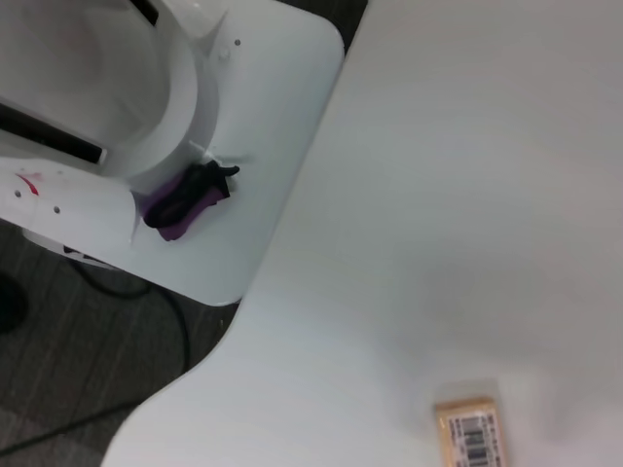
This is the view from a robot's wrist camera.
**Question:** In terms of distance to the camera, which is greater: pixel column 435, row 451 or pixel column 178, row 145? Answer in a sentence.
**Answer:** Pixel column 178, row 145 is farther.

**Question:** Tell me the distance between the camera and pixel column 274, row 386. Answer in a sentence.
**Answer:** It's 22.8 cm away.

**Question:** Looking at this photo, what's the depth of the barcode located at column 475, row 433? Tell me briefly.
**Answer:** Roughly 21.0 cm from the viewpoint.

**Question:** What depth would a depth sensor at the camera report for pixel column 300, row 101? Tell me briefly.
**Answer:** 70.3 cm, roughly.

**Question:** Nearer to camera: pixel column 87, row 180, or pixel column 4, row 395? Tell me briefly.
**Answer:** Closer: pixel column 87, row 180

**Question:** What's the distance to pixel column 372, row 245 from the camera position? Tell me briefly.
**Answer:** About 22.9 cm from the camera.

